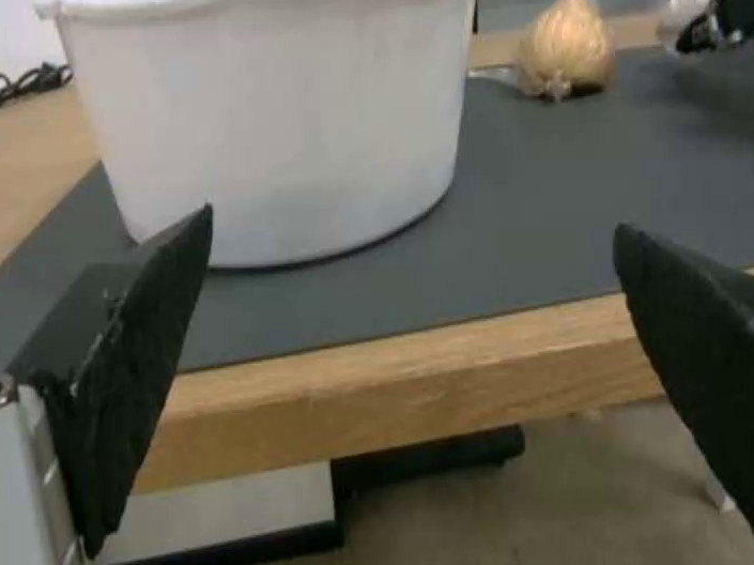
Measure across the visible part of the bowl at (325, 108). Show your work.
Real size ≈ 17.2 cm
Edges: (96, 139), (463, 90)
Size in the image = √((463 − 96)² + (139 − 90)²) = 370 px
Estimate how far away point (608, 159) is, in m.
0.307
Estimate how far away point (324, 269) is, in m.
0.237
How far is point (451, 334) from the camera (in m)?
0.198
